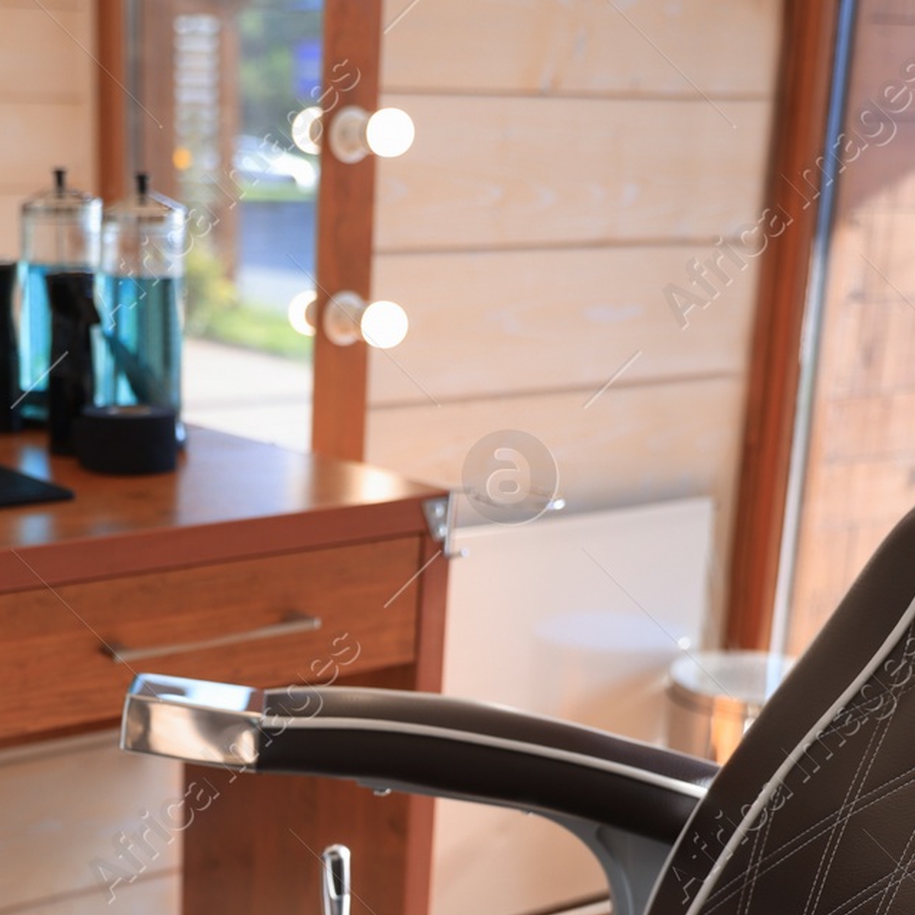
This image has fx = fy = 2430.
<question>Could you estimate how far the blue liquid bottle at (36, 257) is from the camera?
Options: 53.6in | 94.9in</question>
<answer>94.9in</answer>
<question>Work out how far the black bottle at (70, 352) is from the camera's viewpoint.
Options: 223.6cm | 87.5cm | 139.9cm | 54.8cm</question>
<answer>223.6cm</answer>
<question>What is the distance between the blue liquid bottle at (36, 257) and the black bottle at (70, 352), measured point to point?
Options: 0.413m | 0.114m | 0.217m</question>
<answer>0.217m</answer>
